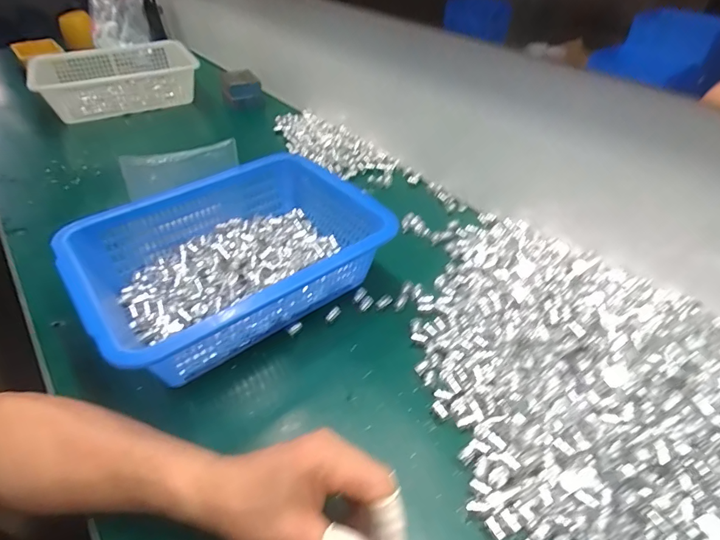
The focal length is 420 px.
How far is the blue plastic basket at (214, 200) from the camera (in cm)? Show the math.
Edges: (100, 354), (389, 210)
Real span ≈ 35.8 cm
Apparent span = √((389 − 100)² + (354 − 210)²) = 323 px
Distance = focal length × real span / apparent span = 420 × 35.8 / 323 = 46.6 cm
